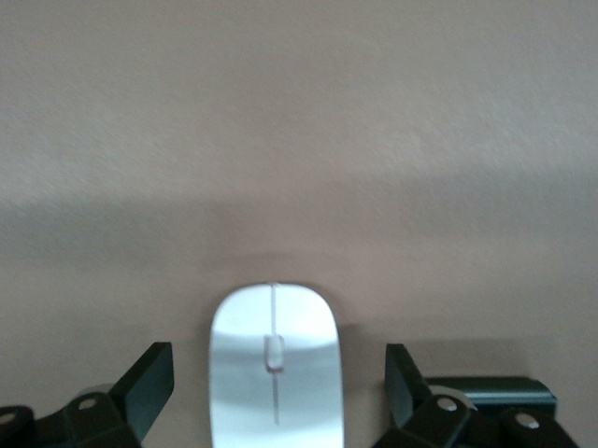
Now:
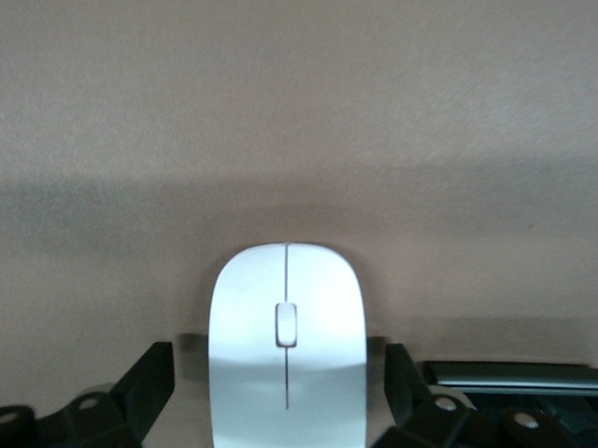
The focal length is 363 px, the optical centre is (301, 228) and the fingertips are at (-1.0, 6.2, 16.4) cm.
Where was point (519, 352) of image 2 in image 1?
[471, 368]
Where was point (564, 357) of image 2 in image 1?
[508, 371]
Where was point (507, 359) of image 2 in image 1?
[462, 375]
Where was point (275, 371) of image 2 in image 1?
[266, 392]
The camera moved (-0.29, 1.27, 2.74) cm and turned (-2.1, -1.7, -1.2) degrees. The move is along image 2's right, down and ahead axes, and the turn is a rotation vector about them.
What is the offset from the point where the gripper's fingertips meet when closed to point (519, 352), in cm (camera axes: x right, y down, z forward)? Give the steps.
Match in image 1: (471, 368)
Lens distortion: small
Without the rotation = (471, 368) rotated by (2.1, 1.7, 1.2) degrees = (479, 358)
Parallax in x = 479 − 519 = -40 px
Pixels from centre = 479 − 301 = 178 px
Depth = (focal length × move right − pixels from centre × move ahead) ÷ parallax = (363 × (-0.29) − 178 × 2.74) ÷ (-40) = (-105.27 − 487.72) ÷ (-40) = -592.99 ÷ (-40) = 14.8 cm
Right of the camera = (x − centre x) × depth ÷ focal length = (519 − 301) × 14.8 ÷ 363 = 8.9 cm
Down from the camera = (y − centre y) × depth ÷ focal length = (352 − 228) × 14.8 ÷ 363 = 5.1 cm
Offset = (right, down, depth) − fingertips = (8.9, 5.1, 14.8) − (-1.0, 6.2, 16.4) = (9.9, -1.1, -1.6) cm
Is that point where the fingertips would close? no
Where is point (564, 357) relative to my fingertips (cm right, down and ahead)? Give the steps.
Match in image 1: (508, 371)
Lens distortion: small
Without the rotation = (508, 371) rotated by (2.1, 1.7, 1.2) degrees = (517, 363)
Parallax in x = 517 − 564 = -47 px
Pixels from centre = 517 − 301 = 216 px
Depth = (focal length × move right − pixels from centre × move ahead) ÷ parallax = (363 × (-0.29) − 216 × 2.74) ÷ (-47) = (-105.27 − 591.84) ÷ (-47) = -697.11 ÷ (-47) = 14.8 cm
Right of the camera = (x − centre x) × depth ÷ focal length = (564 − 301) × 14.8 ÷ 363 = 10.7 cm
Down from the camera = (y − centre y) × depth ÷ focal length = (357 − 228) × 14.8 ÷ 363 = 5.3 cm
Offset = (right, down, depth) − fingertips = (10.7, 5.3, 14.8) − (-1.0, 6.2, 16.4) = (11.7, -0.9, -1.6) cm
Is that point where the fingertips would close? no
